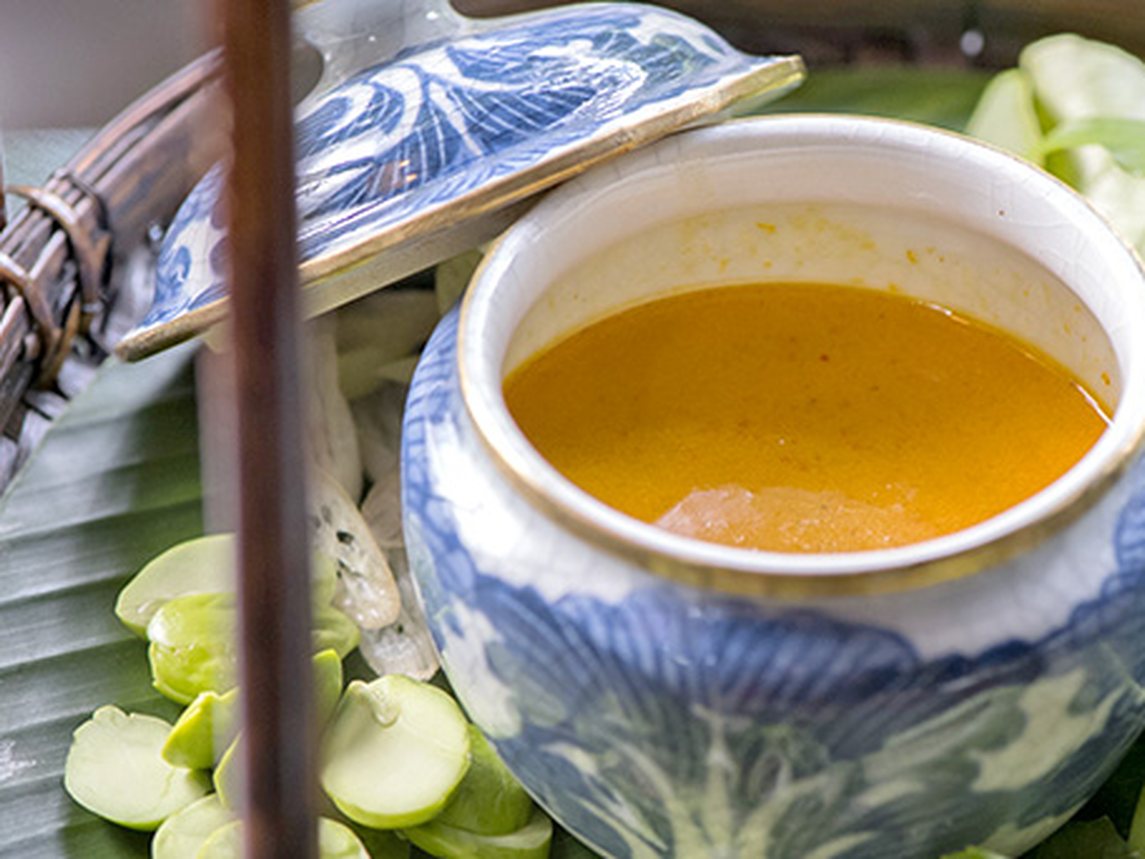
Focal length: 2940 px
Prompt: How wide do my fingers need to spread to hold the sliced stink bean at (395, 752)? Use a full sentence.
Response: Edge to edge, the sliced stink bean at (395, 752) spans 20 mm.

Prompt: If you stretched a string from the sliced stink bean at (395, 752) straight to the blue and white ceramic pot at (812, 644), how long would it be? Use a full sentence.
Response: The 3D distance between the sliced stink bean at (395, 752) and the blue and white ceramic pot at (812, 644) comes to 82 mm.

